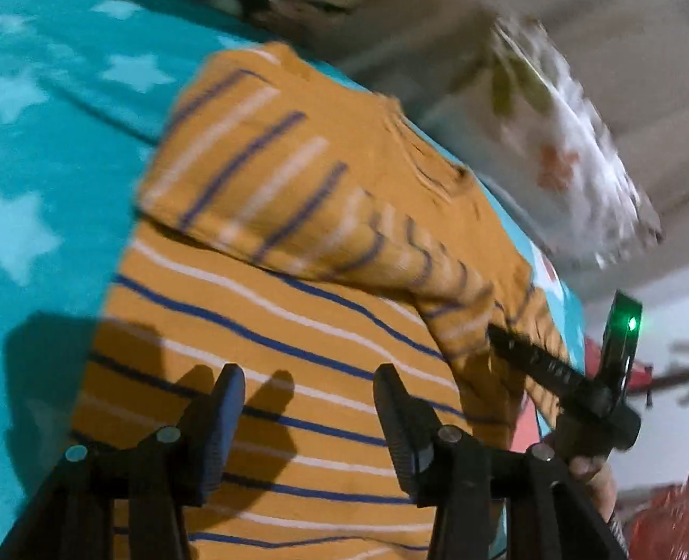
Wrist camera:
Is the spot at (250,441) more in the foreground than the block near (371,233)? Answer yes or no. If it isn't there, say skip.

skip

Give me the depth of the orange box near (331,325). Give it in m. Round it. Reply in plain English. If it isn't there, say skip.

skip

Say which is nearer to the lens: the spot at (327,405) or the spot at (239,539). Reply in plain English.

Closer: the spot at (239,539)

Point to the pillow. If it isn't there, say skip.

(569,145)

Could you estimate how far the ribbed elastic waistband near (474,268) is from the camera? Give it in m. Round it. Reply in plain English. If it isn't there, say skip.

skip

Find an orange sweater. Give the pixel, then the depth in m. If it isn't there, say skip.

(303,313), 0.19 metres

